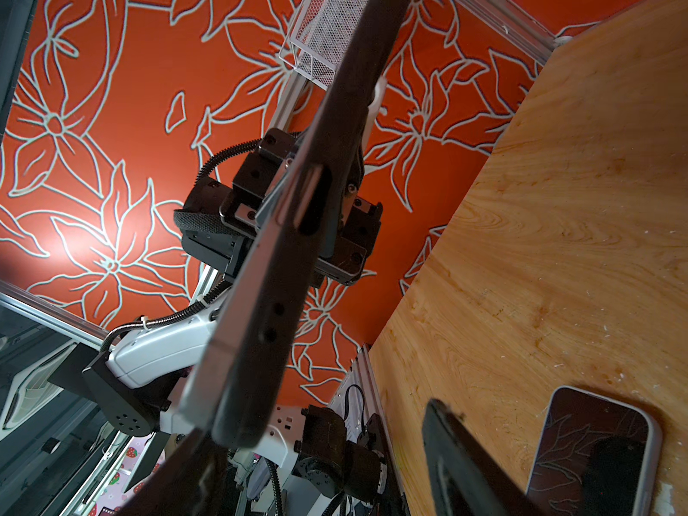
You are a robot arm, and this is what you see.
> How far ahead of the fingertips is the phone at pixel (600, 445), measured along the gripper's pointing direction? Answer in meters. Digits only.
0.072
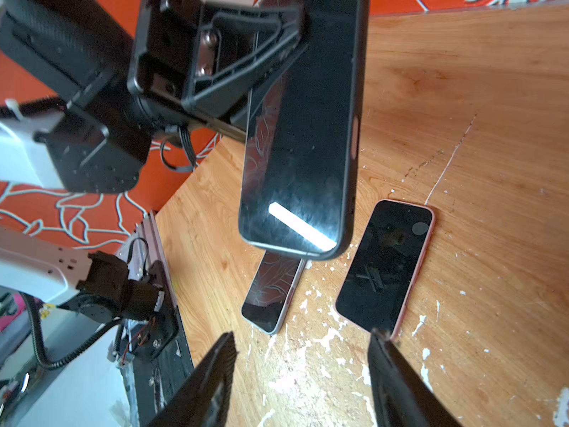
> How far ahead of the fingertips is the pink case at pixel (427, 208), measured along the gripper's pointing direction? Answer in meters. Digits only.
0.188
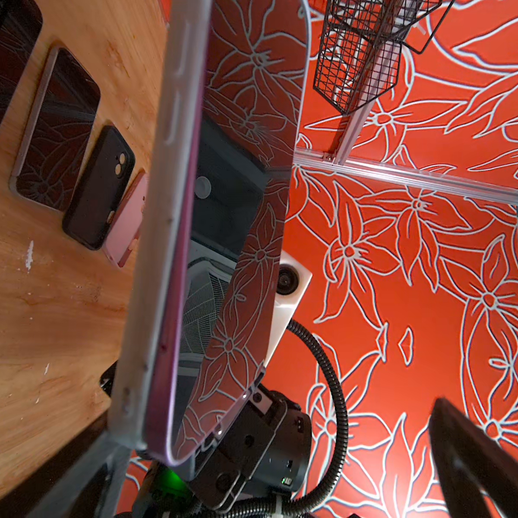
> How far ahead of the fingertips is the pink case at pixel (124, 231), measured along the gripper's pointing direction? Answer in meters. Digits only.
0.368
